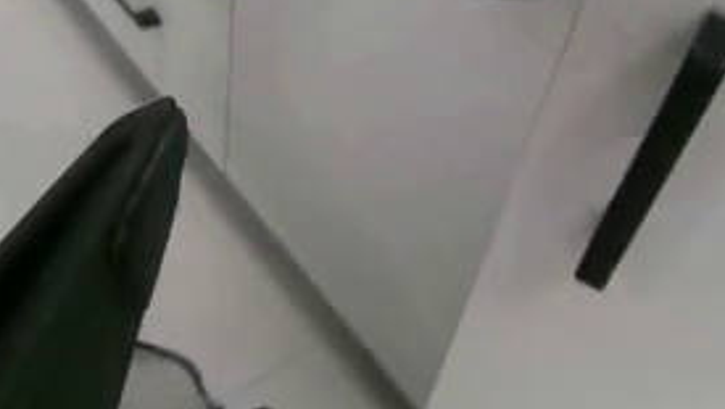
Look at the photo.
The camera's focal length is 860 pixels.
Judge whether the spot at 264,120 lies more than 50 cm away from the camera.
yep
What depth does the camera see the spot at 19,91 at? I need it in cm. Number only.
107.7
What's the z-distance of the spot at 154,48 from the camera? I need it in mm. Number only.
965
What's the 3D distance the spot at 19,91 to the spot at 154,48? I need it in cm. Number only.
21.7
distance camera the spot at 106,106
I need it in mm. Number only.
1065
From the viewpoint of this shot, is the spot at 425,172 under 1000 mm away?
yep
